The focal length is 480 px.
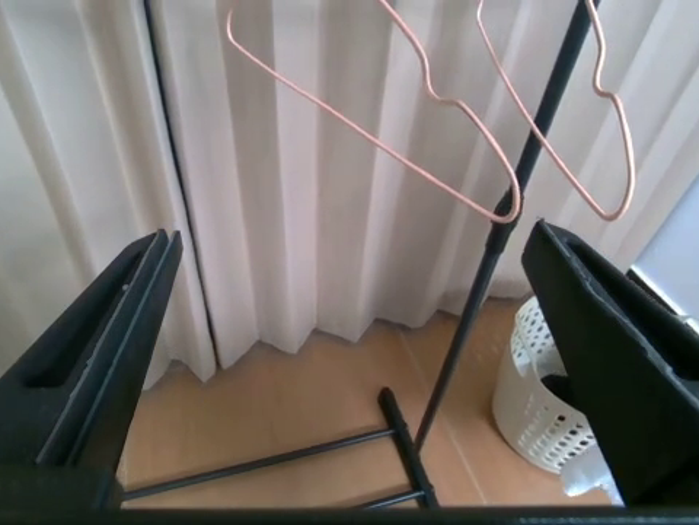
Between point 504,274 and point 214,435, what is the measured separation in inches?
37.91

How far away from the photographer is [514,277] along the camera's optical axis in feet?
5.026

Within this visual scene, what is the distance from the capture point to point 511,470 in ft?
4.036

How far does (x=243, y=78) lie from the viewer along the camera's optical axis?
32.25 inches

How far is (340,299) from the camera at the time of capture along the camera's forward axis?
132.4 cm

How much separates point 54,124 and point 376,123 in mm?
563

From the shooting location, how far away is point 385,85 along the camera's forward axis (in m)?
0.876

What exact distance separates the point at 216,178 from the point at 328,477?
76.8 cm

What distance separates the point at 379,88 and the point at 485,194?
469 mm

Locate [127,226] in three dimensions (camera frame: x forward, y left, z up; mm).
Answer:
(950, 456, 74)

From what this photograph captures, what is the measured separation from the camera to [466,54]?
92.4 cm

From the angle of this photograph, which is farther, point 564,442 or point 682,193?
point 682,193

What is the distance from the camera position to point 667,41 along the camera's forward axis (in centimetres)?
103.2

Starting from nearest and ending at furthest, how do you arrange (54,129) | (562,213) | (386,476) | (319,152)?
(54,129), (319,152), (386,476), (562,213)

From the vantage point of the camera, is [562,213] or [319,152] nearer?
[319,152]

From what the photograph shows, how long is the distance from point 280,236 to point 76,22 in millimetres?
547

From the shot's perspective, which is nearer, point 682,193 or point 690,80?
point 690,80

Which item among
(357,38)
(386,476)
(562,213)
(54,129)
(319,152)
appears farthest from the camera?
(562,213)

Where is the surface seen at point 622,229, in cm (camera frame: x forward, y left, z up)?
(148.8, -81.8, 9.9)

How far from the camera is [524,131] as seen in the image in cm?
109.3

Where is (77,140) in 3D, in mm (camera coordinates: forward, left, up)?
(780, 462, 208)

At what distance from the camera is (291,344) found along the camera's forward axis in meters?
1.349

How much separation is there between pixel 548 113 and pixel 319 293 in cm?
88.6
